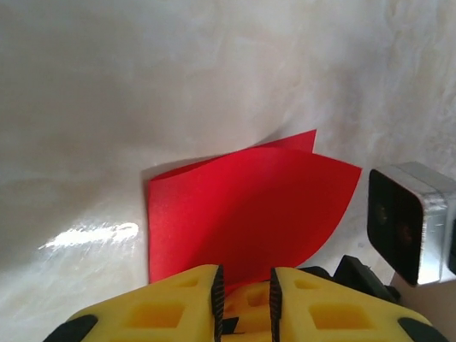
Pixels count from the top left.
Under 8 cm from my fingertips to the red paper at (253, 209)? Yes.
